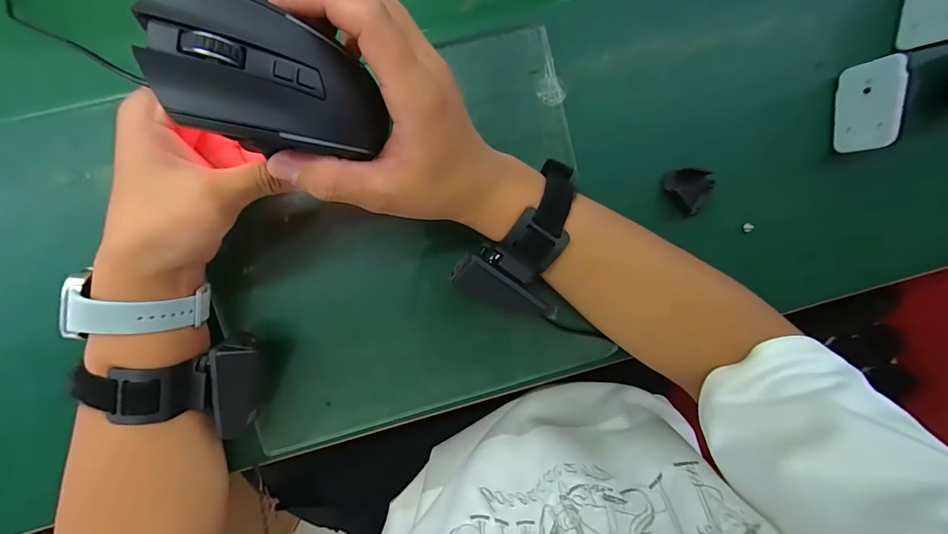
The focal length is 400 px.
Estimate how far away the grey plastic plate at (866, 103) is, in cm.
32.4
